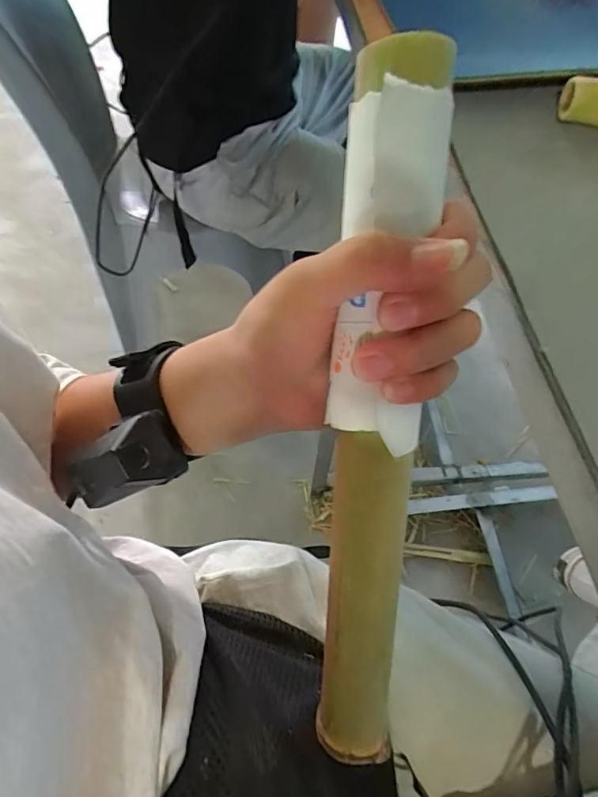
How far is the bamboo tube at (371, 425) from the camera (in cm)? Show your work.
Endpoints: (408, 32), (353, 764)
True span ≈ 32.1 cm
Span in the image = sqrt((408 - 353)^2 + (764 - 32)^2) = 734 px
Focal length ≈ 490 px
Depth = focal length * true span / span in the image = 490 * 32.1 / 734 = 21.4 cm
